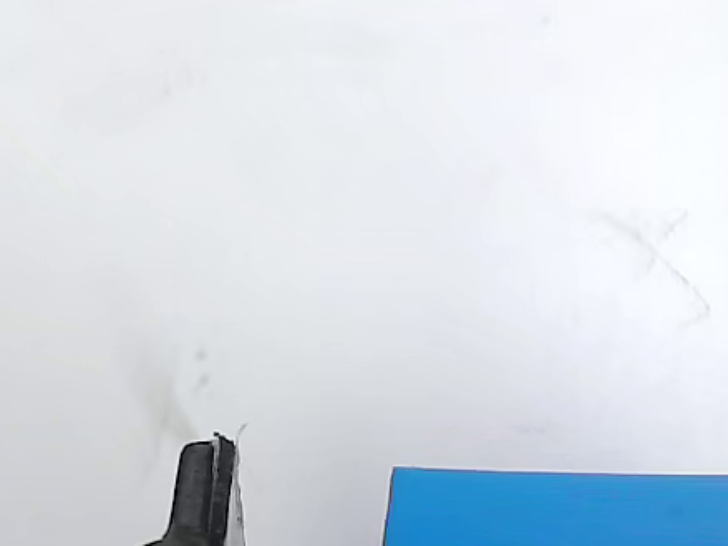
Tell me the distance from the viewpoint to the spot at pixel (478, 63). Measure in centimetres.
24.3 centimetres
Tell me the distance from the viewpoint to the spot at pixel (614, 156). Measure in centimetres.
22.6 centimetres
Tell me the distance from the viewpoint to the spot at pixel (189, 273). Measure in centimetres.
23.3 centimetres
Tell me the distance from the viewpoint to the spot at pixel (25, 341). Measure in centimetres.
23.3 centimetres
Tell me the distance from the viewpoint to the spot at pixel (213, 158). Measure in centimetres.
24.4 centimetres
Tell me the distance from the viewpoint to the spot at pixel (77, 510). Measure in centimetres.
21.4 centimetres
